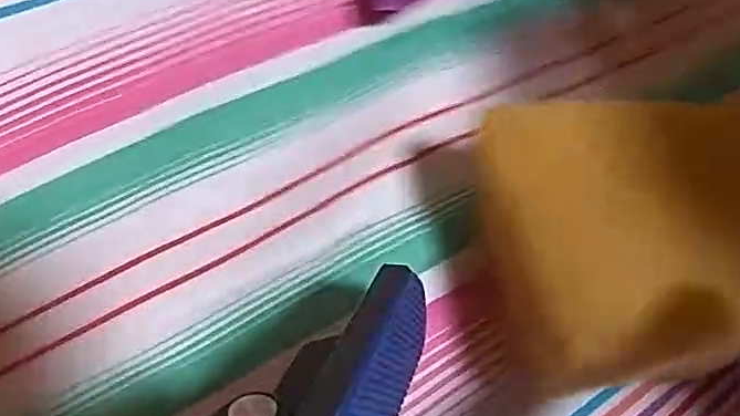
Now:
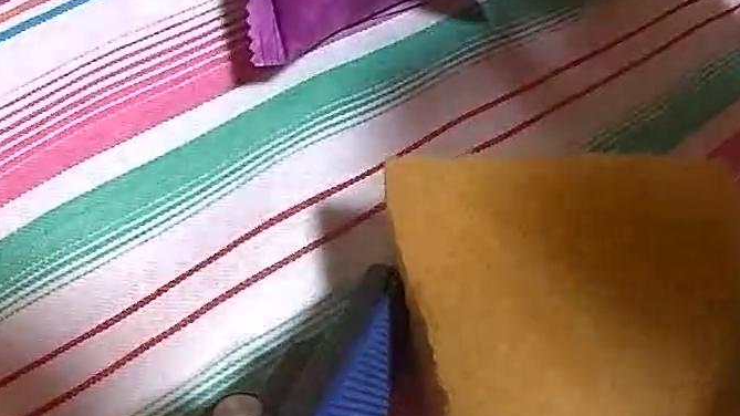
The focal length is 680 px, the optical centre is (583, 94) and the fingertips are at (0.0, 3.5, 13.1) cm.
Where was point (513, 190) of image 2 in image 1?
[581, 132]
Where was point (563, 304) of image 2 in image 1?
[618, 226]
